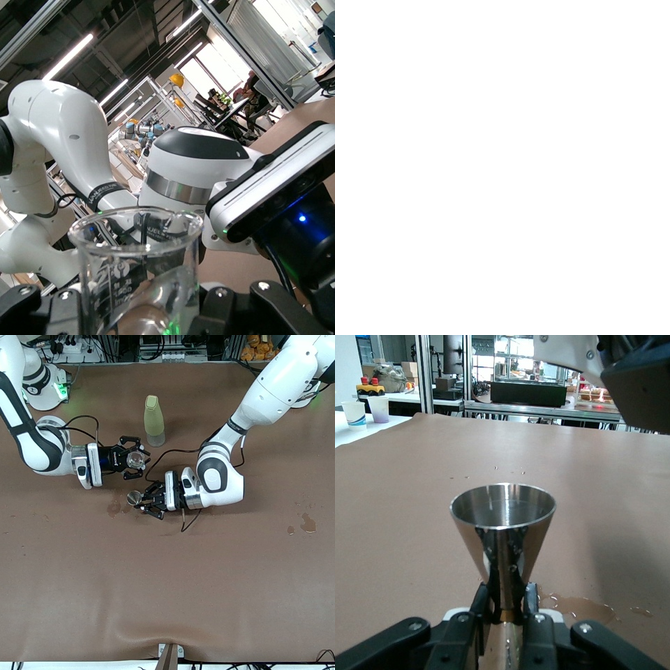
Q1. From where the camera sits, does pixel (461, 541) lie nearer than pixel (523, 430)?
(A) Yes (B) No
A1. A

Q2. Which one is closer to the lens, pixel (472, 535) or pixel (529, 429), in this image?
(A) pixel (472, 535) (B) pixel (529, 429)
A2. A

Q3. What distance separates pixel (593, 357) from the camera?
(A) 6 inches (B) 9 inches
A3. B

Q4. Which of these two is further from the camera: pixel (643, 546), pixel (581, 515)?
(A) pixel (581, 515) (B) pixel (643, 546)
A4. A

